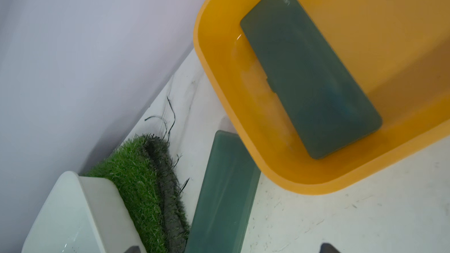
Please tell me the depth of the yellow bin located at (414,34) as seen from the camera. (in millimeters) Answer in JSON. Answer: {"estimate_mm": 183}
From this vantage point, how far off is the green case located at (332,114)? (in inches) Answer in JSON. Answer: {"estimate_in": 7.4}
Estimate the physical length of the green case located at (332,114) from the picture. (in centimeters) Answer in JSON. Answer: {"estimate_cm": 19.2}
